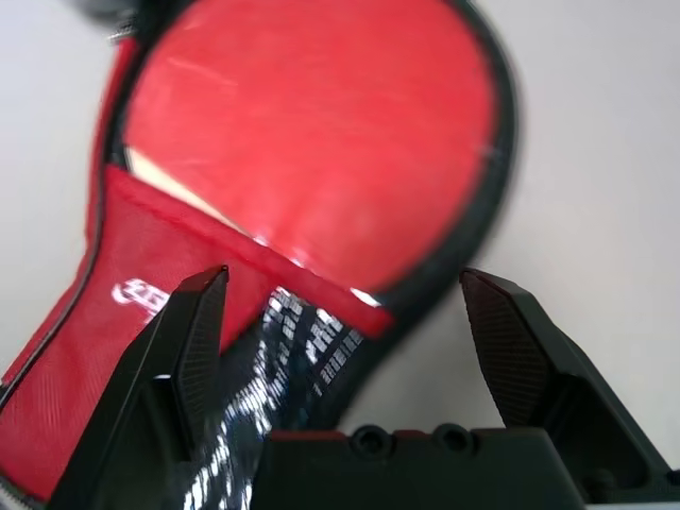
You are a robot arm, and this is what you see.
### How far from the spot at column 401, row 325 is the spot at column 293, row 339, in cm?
5.0 centimetres

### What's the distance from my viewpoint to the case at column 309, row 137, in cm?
20.6 centimetres

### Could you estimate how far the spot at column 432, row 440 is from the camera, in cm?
6.4 centimetres

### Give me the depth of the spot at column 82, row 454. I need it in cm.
6.5 centimetres

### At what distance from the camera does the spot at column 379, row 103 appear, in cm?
21.0 centimetres

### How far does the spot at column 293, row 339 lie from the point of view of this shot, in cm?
18.9 centimetres

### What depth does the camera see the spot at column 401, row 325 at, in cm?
19.3 centimetres

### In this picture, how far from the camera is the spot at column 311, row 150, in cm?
20.4 centimetres

